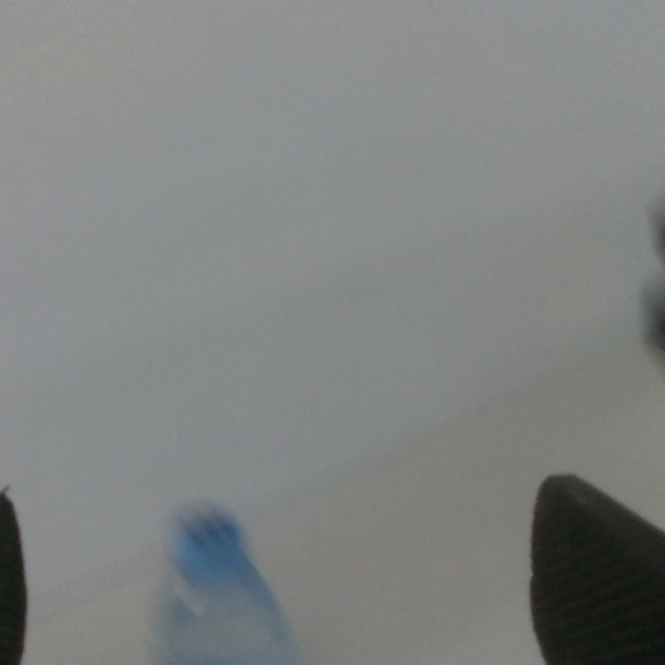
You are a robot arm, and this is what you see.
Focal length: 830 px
1. how far to the bottle from gripper tips in each direction
A) 1 cm to the left / 31 cm up / 33 cm forward B) 1 cm to the left / 31 cm down / 33 cm forward
B) 1 cm to the left / 31 cm down / 33 cm forward
